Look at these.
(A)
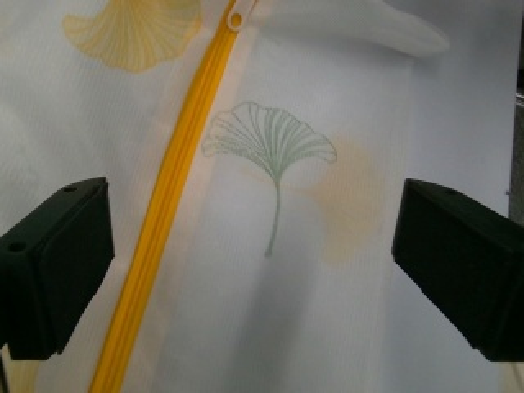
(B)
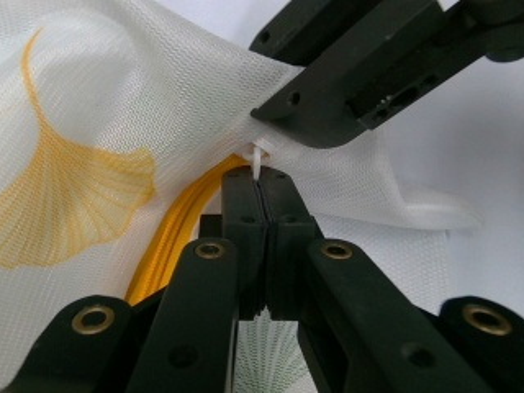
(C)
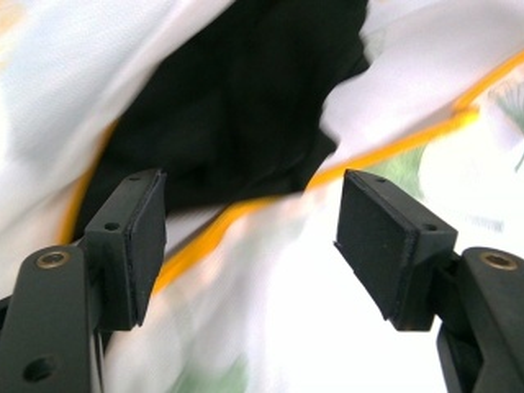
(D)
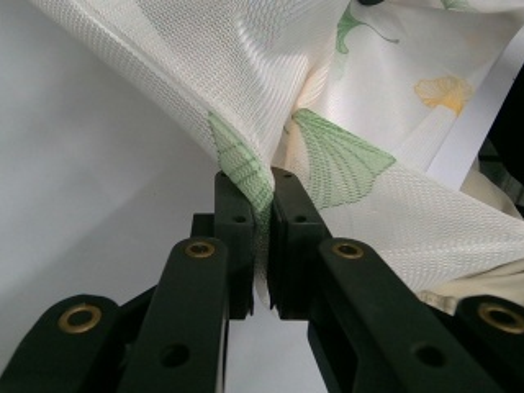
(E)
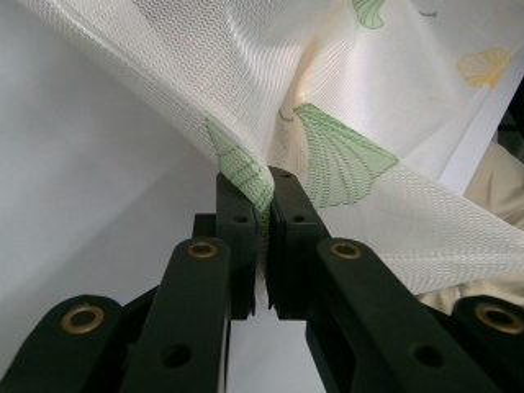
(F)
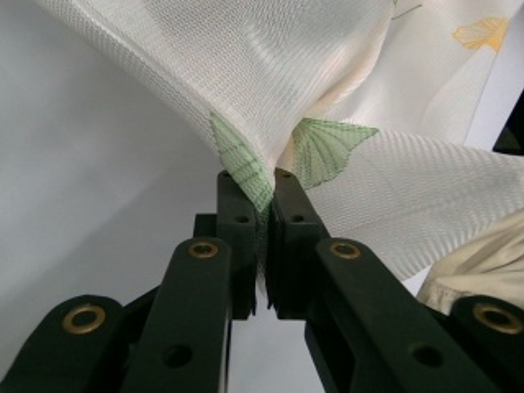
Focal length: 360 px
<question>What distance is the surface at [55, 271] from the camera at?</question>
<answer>Close to 0.108 metres.</answer>
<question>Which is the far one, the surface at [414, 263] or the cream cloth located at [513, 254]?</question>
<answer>The cream cloth located at [513, 254] is further away.</answer>
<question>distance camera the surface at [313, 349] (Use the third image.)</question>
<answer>I'd say 0.138 metres.</answer>
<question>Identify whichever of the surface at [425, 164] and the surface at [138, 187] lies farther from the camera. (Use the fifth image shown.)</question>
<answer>The surface at [425, 164], it's more distant.</answer>
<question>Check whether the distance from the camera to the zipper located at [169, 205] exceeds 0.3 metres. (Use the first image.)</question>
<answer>Nope.</answer>
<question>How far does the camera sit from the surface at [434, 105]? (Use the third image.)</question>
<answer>That's 0.203 metres.</answer>
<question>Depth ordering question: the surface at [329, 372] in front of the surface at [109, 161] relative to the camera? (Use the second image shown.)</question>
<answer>Yep.</answer>
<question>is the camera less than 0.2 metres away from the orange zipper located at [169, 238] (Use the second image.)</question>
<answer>Yep.</answer>
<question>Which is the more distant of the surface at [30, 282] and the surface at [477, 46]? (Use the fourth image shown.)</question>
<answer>Looks like the surface at [477, 46].</answer>
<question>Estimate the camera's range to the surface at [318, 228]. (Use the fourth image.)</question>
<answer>Depth: 0.083 metres.</answer>
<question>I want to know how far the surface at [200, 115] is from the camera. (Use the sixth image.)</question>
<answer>0.095 metres.</answer>
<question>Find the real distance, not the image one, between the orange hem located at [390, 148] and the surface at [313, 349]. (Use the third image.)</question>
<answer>Somewhere around 0.106 metres.</answer>
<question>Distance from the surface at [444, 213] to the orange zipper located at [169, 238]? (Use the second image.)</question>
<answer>Just about 0.100 metres.</answer>
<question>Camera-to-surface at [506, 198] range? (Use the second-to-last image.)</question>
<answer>Looks like 0.292 metres.</answer>
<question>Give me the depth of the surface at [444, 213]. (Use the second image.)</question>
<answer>Looks like 0.137 metres.</answer>
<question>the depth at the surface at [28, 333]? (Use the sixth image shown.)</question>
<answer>Approximately 0.101 metres.</answer>
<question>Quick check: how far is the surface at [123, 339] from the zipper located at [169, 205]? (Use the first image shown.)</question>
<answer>I'd say 0.052 metres.</answer>
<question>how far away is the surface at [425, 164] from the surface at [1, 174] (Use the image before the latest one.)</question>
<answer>Just about 0.180 metres.</answer>
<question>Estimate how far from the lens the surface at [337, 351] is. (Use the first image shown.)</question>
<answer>Roughly 0.137 metres from the viewpoint.</answer>
